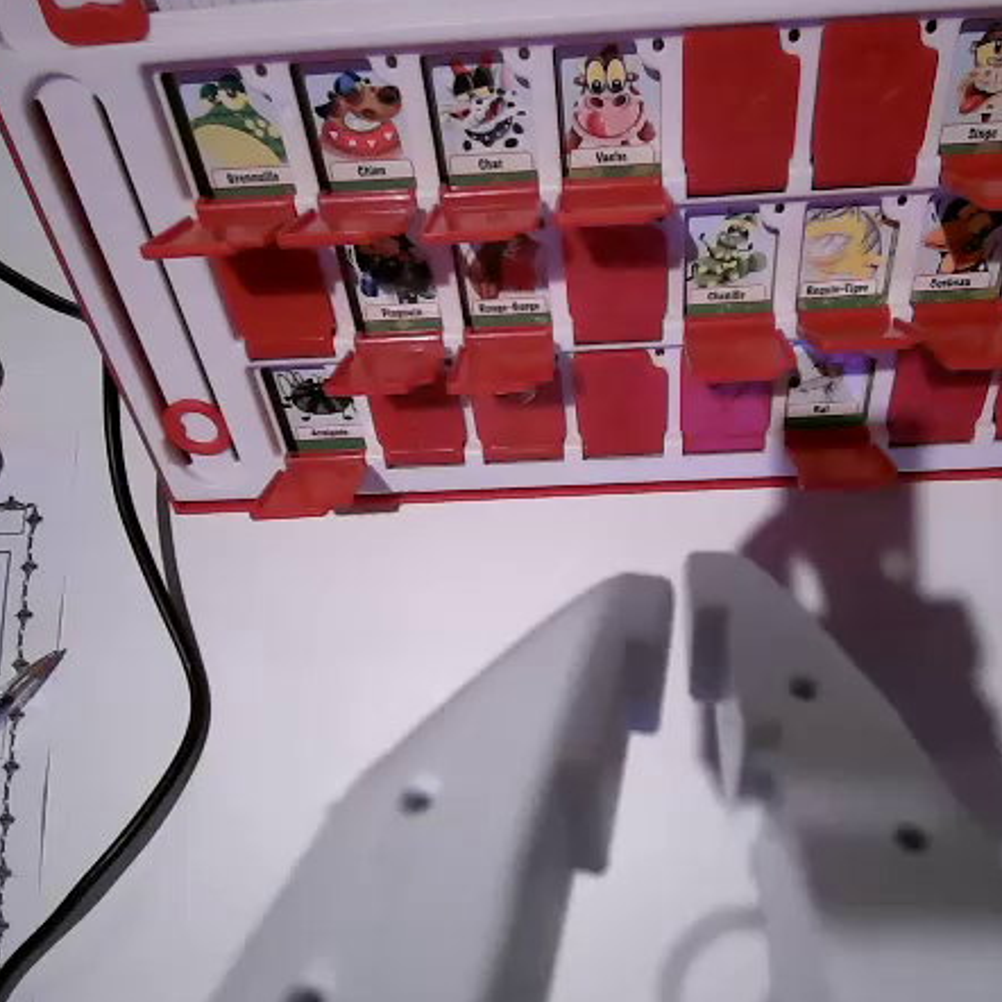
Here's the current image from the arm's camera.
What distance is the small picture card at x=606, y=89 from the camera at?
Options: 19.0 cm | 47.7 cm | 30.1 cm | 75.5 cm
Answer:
19.0 cm
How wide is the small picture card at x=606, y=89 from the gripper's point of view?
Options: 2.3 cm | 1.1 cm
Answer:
2.3 cm
